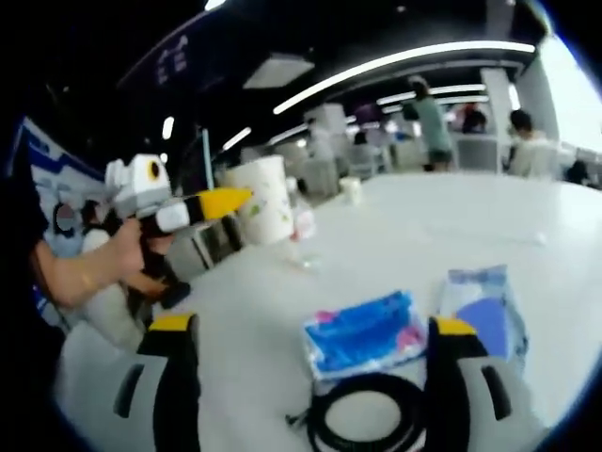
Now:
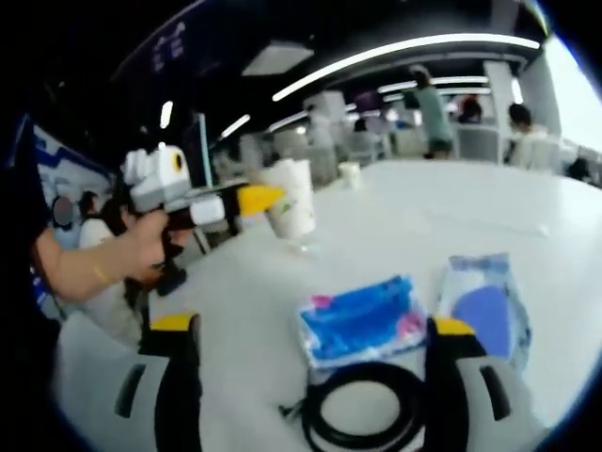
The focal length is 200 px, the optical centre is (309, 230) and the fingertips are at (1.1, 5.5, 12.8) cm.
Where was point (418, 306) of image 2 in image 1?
[417, 320]
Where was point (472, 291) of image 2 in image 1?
[470, 303]
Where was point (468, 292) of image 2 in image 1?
[467, 304]
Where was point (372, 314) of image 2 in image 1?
[374, 328]
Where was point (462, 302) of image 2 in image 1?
[461, 314]
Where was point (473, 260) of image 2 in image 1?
[471, 273]
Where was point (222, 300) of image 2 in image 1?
[226, 314]
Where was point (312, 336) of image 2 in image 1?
[316, 350]
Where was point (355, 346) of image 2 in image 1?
[357, 358]
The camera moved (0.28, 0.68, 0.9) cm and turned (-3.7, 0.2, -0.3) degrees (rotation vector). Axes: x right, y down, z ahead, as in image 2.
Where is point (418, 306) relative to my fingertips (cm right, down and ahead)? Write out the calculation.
Same point in image 1: (417, 320)
Lens distortion: too large to triangulate
Depth: about 19.4 cm
Right of the camera: about 12.6 cm
Down from the camera: about 8.8 cm
From the fingertips = (right, down, depth) - fingertips = (12.6, 8.8, 19.4) - (1.1, 5.5, 12.8) = (11.5, 3.3, 6.6) cm
Would the fingertips close on that exact spot? no
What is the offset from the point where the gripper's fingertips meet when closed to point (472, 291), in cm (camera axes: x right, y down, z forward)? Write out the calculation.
Same point in image 1: (470, 303)
Lens distortion: too large to triangulate
Depth: about 17.0 cm
Right of the camera: about 19.4 cm
Down from the camera: about 7.3 cm
From the fingertips = (right, down, depth) - fingertips = (19.4, 7.3, 17.0) - (1.1, 5.5, 12.8) = (18.3, 1.8, 4.2) cm
Would the fingertips close on that exact spot? no
